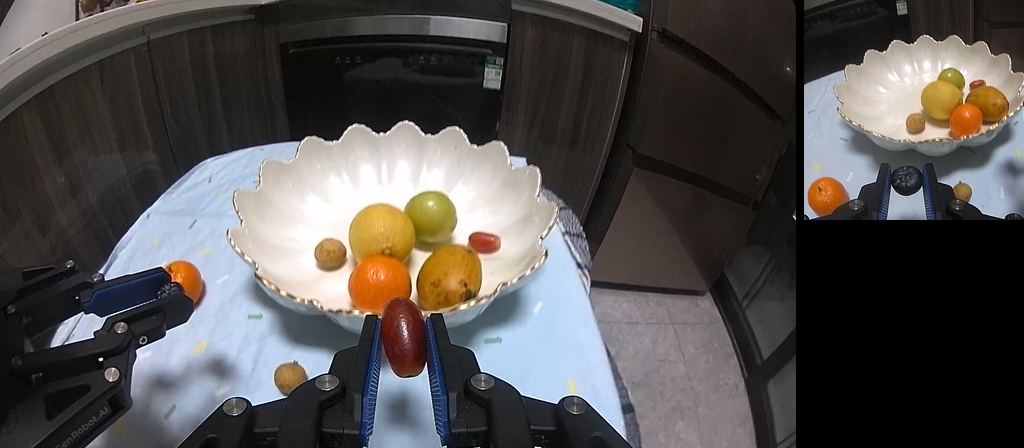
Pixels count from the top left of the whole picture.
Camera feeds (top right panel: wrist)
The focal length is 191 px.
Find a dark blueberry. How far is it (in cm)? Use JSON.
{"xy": [906, 180], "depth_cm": 11.4}
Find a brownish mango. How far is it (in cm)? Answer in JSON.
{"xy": [987, 103], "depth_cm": 23.2}
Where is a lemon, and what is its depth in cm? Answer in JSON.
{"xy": [941, 100], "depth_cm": 24.2}
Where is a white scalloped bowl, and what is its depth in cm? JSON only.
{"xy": [877, 83], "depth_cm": 34.5}
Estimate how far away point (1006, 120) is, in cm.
19.6
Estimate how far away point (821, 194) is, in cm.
17.5
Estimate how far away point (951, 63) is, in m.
0.367
